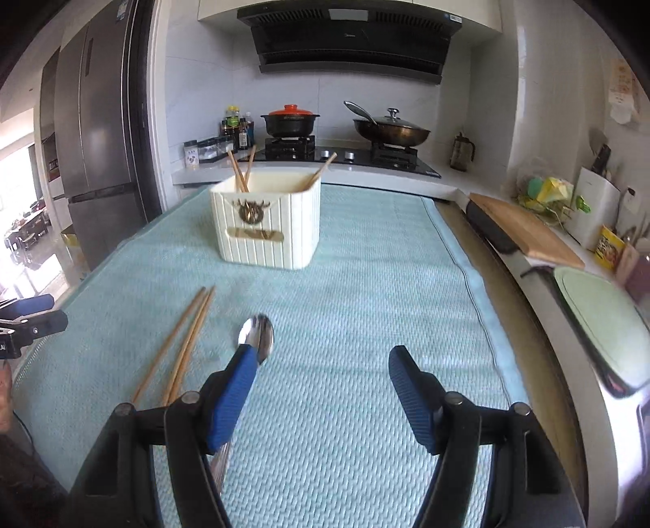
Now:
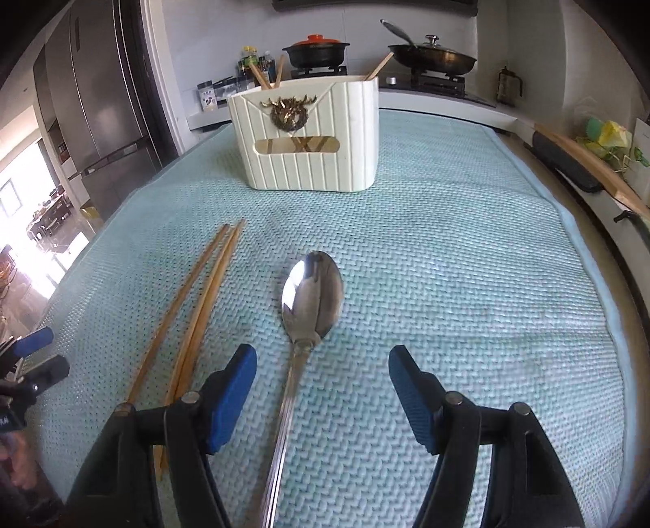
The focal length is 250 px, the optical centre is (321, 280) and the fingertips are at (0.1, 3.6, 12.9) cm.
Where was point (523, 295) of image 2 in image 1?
[405, 342]
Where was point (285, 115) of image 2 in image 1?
[249, 213]
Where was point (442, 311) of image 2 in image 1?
[337, 352]
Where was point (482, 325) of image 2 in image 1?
[365, 361]
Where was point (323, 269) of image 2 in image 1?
[262, 325]
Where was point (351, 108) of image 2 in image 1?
[293, 213]
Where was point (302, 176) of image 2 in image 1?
[258, 256]
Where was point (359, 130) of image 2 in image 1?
[298, 228]
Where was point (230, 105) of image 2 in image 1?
[211, 197]
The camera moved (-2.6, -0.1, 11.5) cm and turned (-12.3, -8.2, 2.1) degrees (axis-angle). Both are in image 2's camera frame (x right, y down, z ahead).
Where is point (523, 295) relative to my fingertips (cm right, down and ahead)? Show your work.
Match in image 1: (405, 342)
Lens distortion: too large to triangulate
Depth ≈ 15.7 cm
Right of the camera ≈ 16.8 cm
Down from the camera ≈ 1.2 cm
Offset = (right, down, depth) - fingertips = (16.8, 1.2, 15.7) - (0.1, 3.6, 12.9) = (16.7, -2.4, 2.8) cm
If I closed now, would that point be between the fingertips? no
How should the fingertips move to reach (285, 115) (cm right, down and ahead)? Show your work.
Match in image 1: (249, 213)
Lens distortion: too large to triangulate
Depth ≈ 20.5 cm
Right of the camera ≈ -3.5 cm
Down from the camera ≈ -16.3 cm
Offset = (right, down, depth) - fingertips = (-3.5, -16.3, 20.5) - (0.1, 3.6, 12.9) = (-3.6, -19.9, 7.6) cm
If I closed now, would that point be between the fingertips? no
